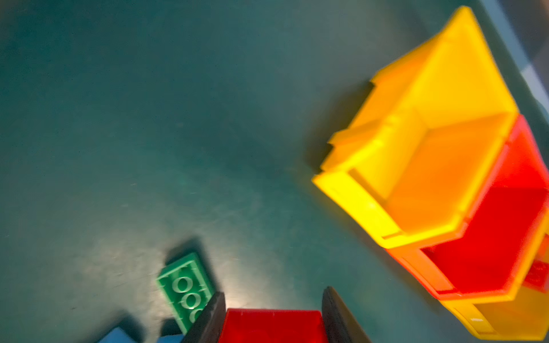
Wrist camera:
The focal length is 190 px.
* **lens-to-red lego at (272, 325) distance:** 0.089 meters
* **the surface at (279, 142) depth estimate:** 0.205 meters
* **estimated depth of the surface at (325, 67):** 0.216 meters
